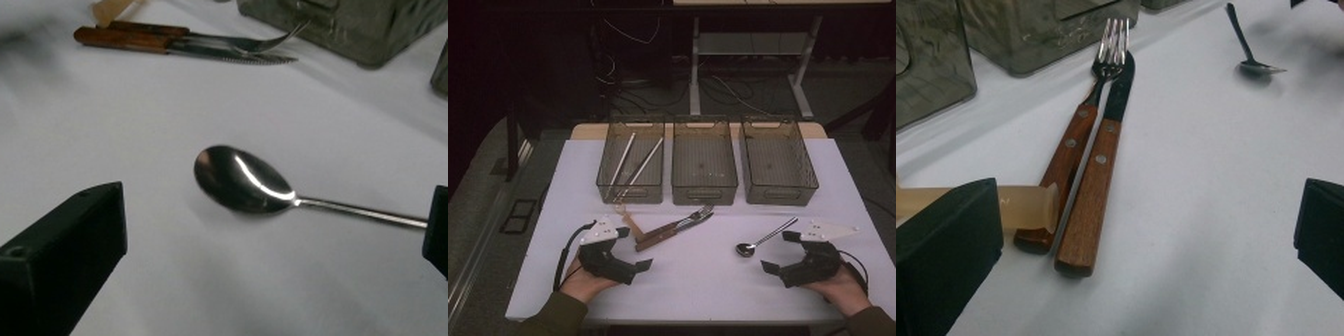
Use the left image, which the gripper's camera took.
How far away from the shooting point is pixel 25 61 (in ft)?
0.987

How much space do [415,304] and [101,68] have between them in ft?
0.876

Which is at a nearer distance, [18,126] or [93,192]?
[93,192]

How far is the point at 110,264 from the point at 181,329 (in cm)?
5.6

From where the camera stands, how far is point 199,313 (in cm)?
12.7

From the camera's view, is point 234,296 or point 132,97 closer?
point 234,296

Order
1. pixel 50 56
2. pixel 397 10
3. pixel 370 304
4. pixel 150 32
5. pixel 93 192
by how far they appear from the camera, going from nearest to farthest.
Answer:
pixel 93 192 → pixel 370 304 → pixel 397 10 → pixel 150 32 → pixel 50 56

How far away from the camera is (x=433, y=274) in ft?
0.385

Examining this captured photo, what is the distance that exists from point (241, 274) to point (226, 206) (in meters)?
0.032

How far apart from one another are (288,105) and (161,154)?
8.3 cm

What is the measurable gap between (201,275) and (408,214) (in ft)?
0.313

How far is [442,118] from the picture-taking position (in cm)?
16.5

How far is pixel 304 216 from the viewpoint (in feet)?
0.475

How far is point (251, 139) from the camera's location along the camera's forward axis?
0.599ft

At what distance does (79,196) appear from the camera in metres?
0.086

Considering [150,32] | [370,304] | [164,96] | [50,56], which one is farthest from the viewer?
[50,56]

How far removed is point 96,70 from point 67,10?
15.0cm

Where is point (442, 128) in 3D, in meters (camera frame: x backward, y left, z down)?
(-0.161, -0.117, -0.021)

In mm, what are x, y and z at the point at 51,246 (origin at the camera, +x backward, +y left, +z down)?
(-64, 34, 16)

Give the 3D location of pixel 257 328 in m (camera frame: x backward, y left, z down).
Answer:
(-0.119, -0.013, 0.061)

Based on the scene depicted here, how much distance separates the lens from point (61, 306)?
67mm

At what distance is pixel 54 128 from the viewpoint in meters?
0.227

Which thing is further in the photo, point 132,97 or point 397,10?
point 132,97
